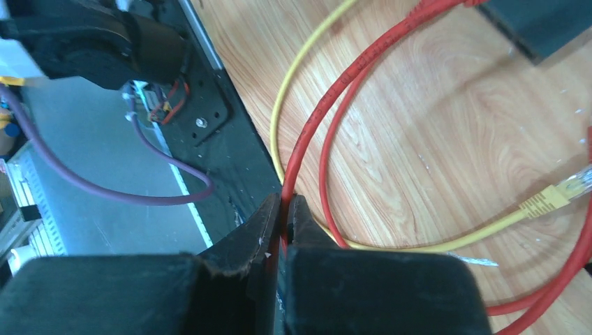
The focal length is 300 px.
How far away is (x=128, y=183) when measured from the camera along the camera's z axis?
0.409 meters

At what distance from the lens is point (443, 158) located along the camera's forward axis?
218 millimetres

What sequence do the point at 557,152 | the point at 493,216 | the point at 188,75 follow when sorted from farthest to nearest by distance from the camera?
the point at 188,75 → the point at 493,216 → the point at 557,152

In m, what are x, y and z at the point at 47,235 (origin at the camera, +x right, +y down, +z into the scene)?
(-0.456, 0.130, 0.551)

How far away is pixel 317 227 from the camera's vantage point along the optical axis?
99mm

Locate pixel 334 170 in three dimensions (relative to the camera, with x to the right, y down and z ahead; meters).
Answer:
(0.036, 0.004, 0.261)

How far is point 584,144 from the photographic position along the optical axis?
0.179 metres

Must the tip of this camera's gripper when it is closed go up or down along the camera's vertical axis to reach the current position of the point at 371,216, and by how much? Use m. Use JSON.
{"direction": "down", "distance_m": 0.024}

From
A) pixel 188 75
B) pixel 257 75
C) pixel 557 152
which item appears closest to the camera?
pixel 557 152

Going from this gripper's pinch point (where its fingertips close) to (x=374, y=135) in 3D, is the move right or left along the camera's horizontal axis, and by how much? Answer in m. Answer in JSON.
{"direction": "right", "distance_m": 0.072}

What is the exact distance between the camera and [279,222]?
0.107 metres

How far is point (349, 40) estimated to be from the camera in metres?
0.243

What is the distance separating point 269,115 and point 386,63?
0.115 metres

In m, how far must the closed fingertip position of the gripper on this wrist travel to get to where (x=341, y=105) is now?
0.128

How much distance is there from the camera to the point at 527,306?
7.86 inches

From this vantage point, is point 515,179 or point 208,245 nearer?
point 515,179

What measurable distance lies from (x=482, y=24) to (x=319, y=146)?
146mm

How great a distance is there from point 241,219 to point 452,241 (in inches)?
7.77

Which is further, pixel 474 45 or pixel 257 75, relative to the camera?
pixel 257 75

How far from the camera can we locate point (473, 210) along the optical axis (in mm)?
212

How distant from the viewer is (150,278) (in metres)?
0.032

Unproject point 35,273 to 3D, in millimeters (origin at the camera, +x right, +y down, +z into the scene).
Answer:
(-28, 12, 33)

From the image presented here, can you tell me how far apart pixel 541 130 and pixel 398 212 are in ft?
0.351

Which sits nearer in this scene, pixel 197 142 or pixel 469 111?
pixel 469 111

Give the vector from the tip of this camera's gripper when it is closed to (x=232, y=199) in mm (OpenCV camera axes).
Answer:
(-58, 18, 170)

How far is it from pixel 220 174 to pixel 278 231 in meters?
0.234

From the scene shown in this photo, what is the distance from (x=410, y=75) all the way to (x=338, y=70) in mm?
58
